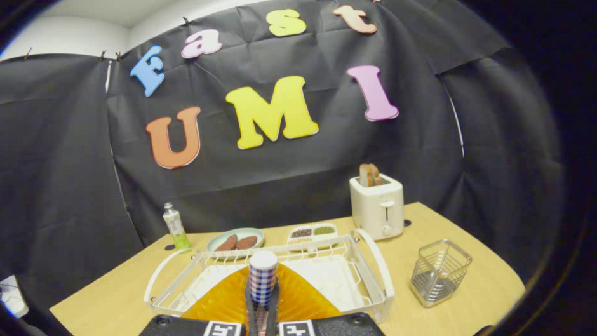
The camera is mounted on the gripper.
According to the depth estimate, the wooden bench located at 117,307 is 9 in from the camera.
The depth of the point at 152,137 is 32 in.
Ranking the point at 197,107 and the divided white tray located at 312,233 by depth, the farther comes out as the point at 197,107.
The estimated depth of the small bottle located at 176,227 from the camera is 22 in.
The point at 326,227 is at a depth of 27 in.
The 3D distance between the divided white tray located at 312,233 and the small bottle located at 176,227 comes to 18 in.
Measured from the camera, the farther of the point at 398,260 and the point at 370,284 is the point at 398,260.
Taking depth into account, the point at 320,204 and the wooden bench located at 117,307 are 33 in apart.
